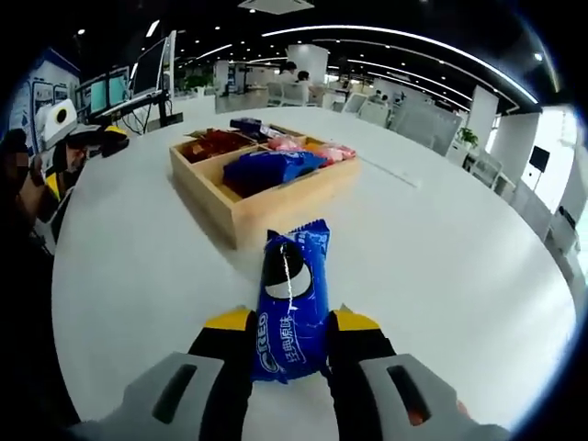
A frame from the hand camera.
* **depth at the wooden compartment box at [240, 209]:** 145 mm
* **the white table at [441, 266] camera depth:** 171 mm
* **the spot at [178, 248] depth estimate:** 160 mm
